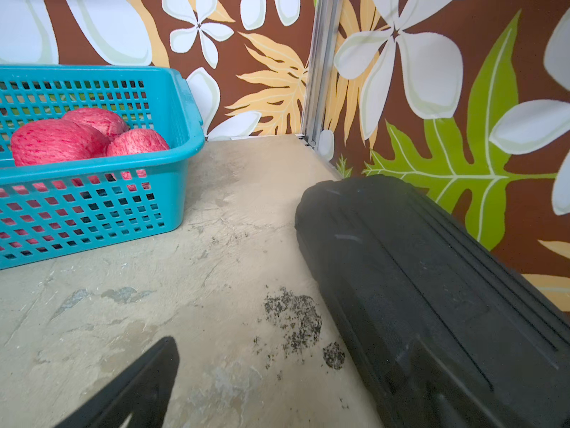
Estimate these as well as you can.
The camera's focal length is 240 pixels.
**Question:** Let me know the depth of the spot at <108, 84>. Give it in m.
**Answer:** 0.345 meters.

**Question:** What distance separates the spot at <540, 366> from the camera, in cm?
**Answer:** 13.5 centimeters.

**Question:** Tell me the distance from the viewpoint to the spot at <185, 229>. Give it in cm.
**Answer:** 28.0 centimeters.

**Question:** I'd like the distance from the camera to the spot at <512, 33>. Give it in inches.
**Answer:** 8.1 inches.

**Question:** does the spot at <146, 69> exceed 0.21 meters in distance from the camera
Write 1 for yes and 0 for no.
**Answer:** 1

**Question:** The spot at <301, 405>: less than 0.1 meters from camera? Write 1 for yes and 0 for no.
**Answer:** 0

